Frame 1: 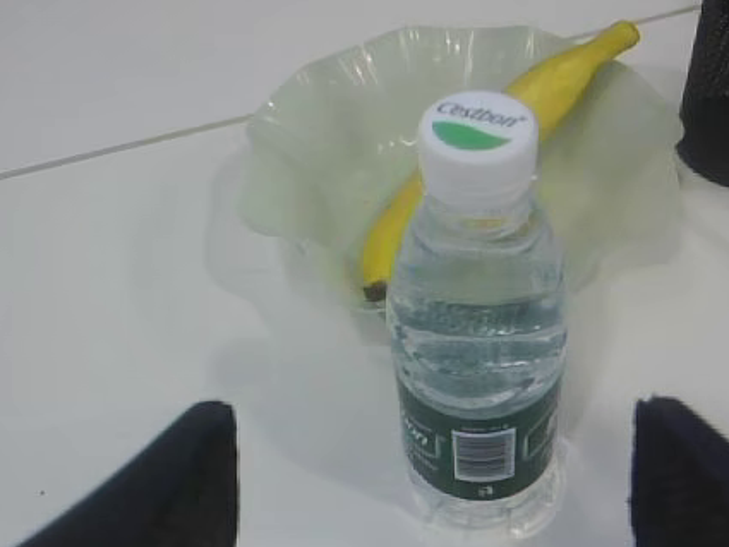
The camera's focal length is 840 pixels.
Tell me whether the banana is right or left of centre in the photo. right
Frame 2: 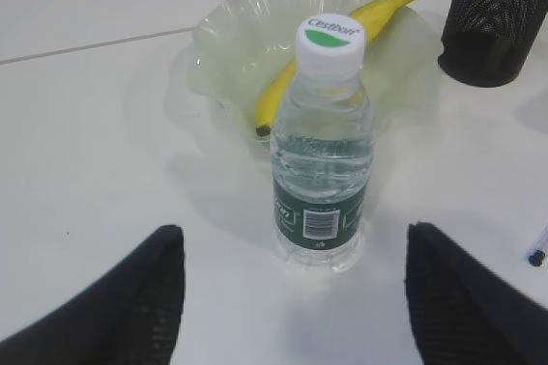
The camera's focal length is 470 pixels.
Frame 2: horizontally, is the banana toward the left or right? right
